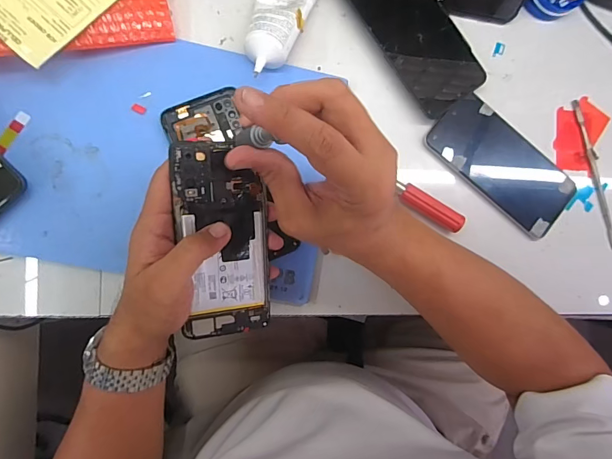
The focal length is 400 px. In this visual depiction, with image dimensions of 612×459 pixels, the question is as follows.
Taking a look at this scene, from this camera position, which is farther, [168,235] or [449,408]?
[449,408]

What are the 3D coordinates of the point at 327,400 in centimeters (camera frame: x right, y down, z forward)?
(2.3, 17.9, 40.8)

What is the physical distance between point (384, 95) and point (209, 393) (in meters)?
0.427

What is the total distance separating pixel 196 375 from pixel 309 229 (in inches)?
14.61

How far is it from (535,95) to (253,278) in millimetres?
351

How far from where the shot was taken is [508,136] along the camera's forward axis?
39.8 centimetres

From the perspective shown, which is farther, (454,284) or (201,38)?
(201,38)

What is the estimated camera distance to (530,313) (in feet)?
1.080

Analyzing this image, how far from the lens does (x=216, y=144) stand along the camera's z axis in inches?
12.23

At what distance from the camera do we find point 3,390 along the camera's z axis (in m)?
0.399

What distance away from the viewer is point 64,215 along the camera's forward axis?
356 millimetres

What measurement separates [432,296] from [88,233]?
303 millimetres

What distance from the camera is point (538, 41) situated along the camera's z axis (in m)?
0.416

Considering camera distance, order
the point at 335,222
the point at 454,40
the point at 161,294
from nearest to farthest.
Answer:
1. the point at 335,222
2. the point at 161,294
3. the point at 454,40

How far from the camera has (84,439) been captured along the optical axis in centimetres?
33.2

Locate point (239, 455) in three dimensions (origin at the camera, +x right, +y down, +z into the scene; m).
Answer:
(-0.058, 0.199, 0.345)

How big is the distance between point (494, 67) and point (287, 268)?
0.298 m

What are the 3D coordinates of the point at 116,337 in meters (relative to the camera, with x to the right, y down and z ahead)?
(-0.146, 0.084, 0.309)

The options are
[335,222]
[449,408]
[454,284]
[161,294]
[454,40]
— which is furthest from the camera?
[449,408]

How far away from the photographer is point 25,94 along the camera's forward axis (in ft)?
1.168

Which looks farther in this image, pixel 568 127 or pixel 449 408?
pixel 449 408

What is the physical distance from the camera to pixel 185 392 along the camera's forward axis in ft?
1.803

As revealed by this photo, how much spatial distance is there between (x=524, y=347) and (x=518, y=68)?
28.8cm
